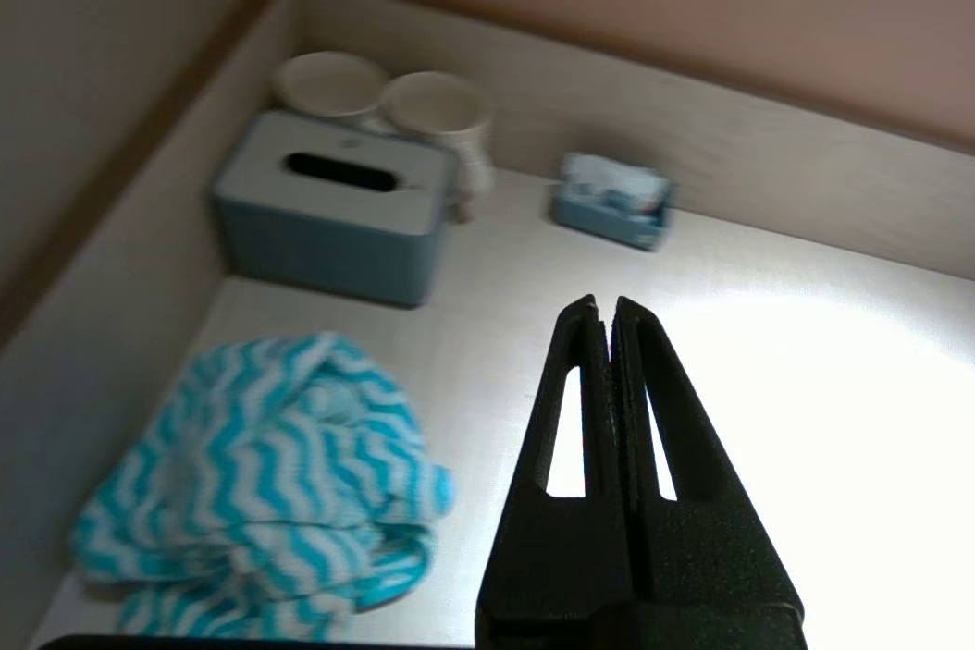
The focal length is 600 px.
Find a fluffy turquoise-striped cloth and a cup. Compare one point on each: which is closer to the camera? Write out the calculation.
Fluffy turquoise-striped cloth: at (272, 500), depth ≈ 27.5 cm
Cup: at (329, 84), depth ≈ 50.4 cm
Depths: 27.5 < 50.4
Closer: fluffy turquoise-striped cloth
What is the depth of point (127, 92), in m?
0.332
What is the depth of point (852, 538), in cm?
48.1
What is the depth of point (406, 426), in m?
0.405
